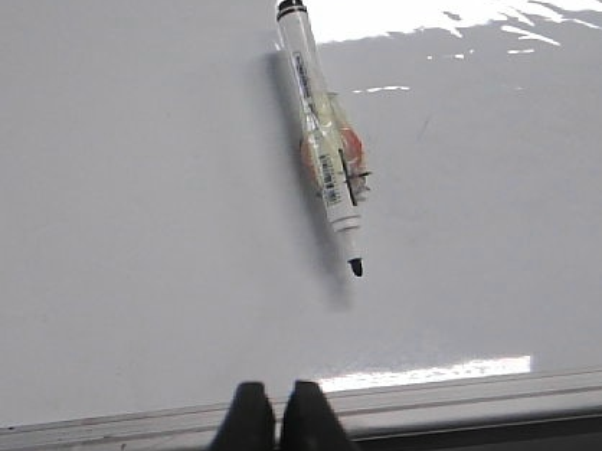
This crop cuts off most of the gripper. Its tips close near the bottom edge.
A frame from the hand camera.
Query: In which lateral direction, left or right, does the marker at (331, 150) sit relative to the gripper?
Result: For alignment with the marker at (331, 150), the direction of travel is right.
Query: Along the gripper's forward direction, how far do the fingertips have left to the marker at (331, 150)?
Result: Depth-wise, along the approach, the marker at (331, 150) lies in front of the fingers by 0.217 metres.
